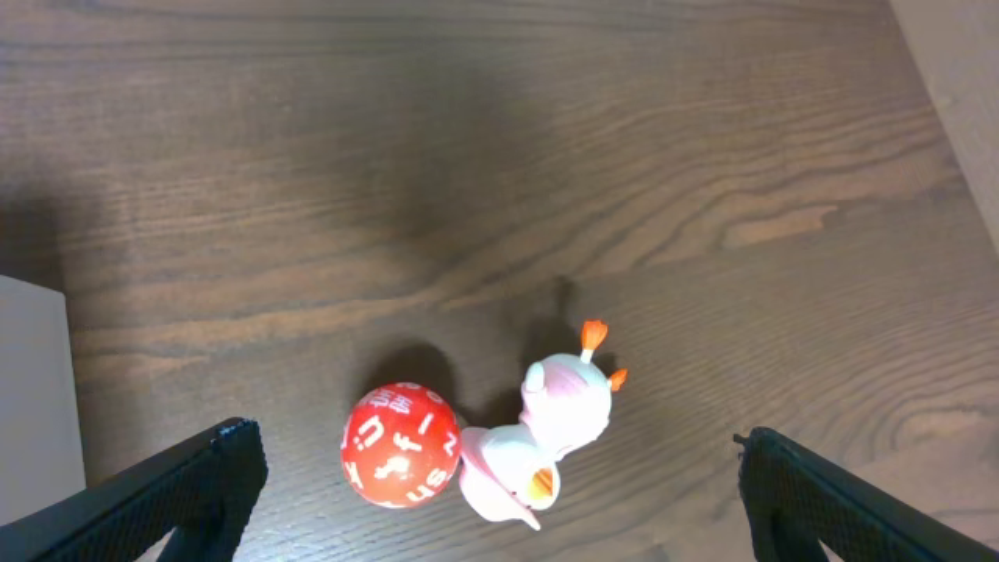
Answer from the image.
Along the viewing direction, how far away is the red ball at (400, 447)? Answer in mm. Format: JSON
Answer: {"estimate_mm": 246}
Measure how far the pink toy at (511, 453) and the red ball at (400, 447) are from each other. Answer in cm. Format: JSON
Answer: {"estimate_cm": 6.4}
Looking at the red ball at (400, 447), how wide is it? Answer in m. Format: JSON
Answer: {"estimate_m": 0.060}
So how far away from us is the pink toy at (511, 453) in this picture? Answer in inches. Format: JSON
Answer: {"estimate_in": 10.8}
